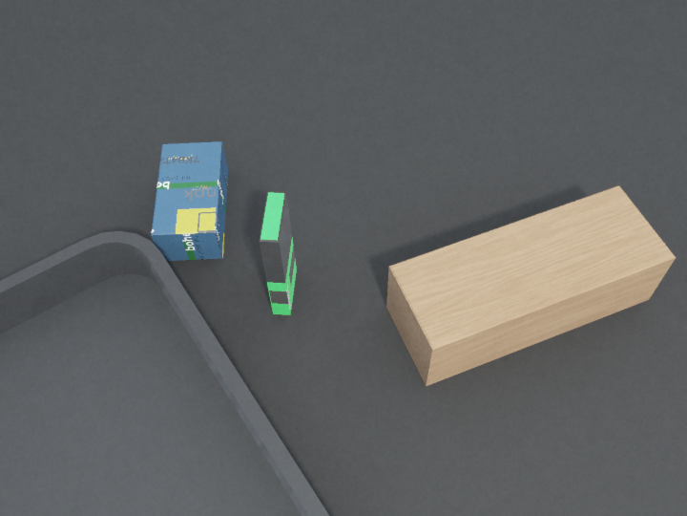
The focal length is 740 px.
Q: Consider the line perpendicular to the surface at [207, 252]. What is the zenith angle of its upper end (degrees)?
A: 90 degrees.
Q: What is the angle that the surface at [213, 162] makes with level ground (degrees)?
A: 0 degrees.
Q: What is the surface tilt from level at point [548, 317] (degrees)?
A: 90 degrees.
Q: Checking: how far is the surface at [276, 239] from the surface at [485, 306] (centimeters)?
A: 10.7 centimetres.
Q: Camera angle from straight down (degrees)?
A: 34 degrees.
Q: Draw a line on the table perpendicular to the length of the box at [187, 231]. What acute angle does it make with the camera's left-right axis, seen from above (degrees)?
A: 1 degree.
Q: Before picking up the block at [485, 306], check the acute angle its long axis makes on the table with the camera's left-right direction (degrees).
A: 22 degrees.
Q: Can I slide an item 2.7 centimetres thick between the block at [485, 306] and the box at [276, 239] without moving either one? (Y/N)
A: Y.
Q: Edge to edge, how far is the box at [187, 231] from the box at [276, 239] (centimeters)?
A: 3.4 centimetres.
